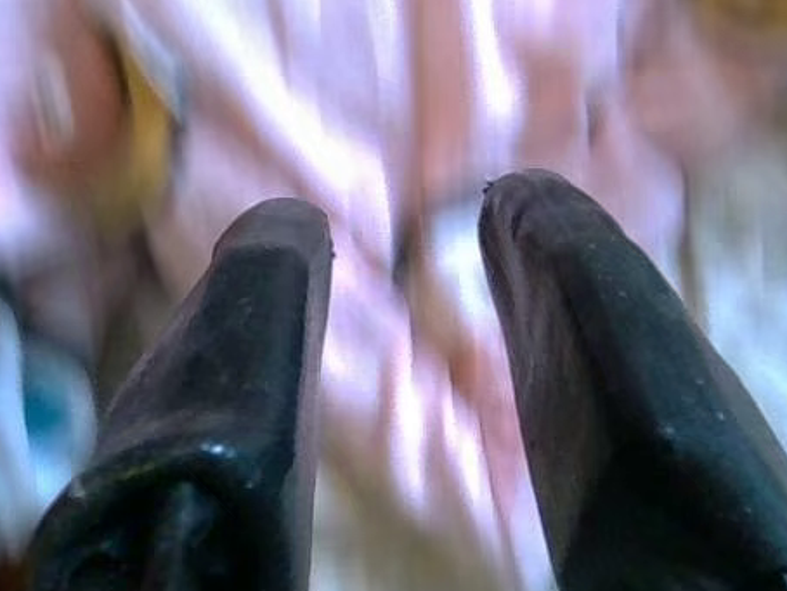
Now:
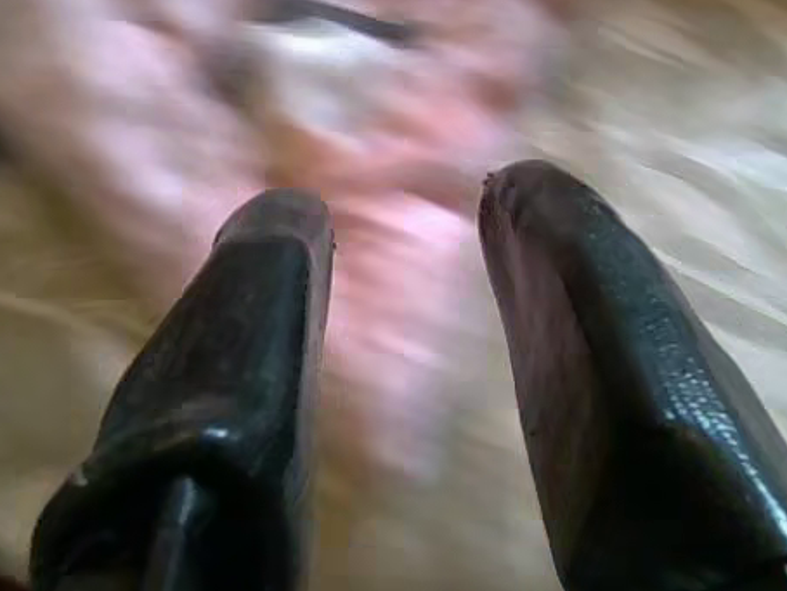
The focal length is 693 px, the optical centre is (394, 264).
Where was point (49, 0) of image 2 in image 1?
[440, 150]
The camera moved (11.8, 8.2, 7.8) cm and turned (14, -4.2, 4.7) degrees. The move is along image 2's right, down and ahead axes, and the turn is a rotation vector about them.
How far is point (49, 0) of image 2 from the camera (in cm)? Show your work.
Same point in image 1: (440, 150)
Lens distortion: small
Without the rotation = (440, 150) rotated by (-14, 4.2, -4.7) degrees = (488, 315)
Disparity in x = 488 - 49 = 439 px
Pixels from centre = 488 - 394 = 94 px
Depth = (focal length · move right - pixels from centre · move ahead) / disparity = (693 · 11.8 - 94 · 7.8) / 439 = (8177.4 - 733.2) / 439 = 7444.2 / 439 = 17.0 cm
